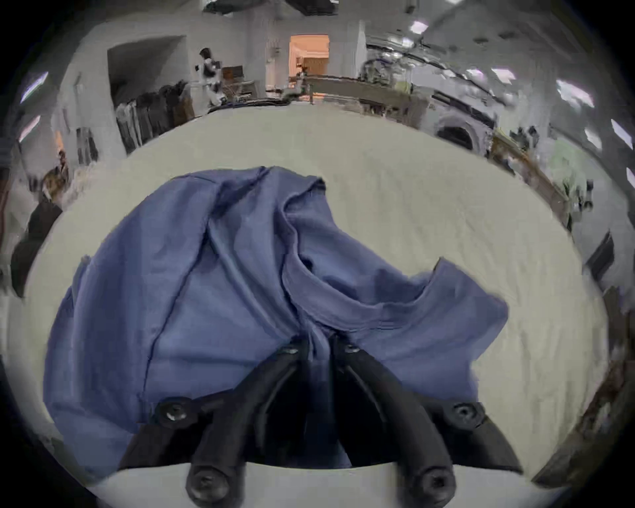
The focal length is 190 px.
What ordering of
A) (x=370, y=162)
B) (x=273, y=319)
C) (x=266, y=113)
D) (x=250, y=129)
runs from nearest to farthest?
(x=273, y=319) → (x=370, y=162) → (x=250, y=129) → (x=266, y=113)

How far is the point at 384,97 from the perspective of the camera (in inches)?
40.69

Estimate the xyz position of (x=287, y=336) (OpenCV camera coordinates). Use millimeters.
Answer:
(-24, 64, 137)

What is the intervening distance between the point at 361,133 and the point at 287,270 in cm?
38.2

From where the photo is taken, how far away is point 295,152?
26.0cm

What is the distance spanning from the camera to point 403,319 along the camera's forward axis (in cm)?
15.4

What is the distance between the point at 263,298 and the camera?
145mm

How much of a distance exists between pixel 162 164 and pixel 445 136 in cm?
163.2

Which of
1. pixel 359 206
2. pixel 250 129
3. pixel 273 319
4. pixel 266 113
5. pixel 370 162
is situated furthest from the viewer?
pixel 266 113

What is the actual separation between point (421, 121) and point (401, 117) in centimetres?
30.7

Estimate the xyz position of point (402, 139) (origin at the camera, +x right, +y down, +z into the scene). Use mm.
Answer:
(217, -297, 395)

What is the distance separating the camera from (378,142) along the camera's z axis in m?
0.337

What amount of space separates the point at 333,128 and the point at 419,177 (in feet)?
0.781

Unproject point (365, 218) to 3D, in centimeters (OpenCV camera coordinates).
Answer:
(5.1, -3.9, 19.6)

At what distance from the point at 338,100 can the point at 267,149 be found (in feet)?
5.820

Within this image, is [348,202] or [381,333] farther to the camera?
[348,202]

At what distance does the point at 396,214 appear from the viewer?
0.658ft

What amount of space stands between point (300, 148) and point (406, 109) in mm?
1520

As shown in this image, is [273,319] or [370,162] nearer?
[273,319]

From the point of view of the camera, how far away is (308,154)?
0.258m

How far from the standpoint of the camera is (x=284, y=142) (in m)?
0.286

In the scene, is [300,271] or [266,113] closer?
[300,271]

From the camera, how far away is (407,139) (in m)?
0.412
